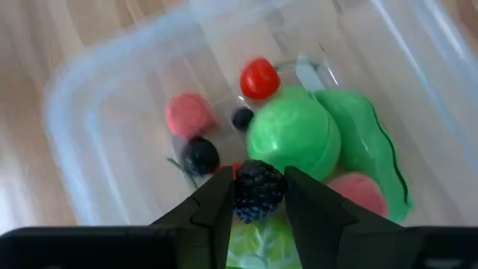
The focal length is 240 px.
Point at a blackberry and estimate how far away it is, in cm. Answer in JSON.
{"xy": [259, 190], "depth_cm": 9.4}
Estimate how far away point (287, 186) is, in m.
0.096
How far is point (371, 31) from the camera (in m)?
0.164
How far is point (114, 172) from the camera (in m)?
0.167
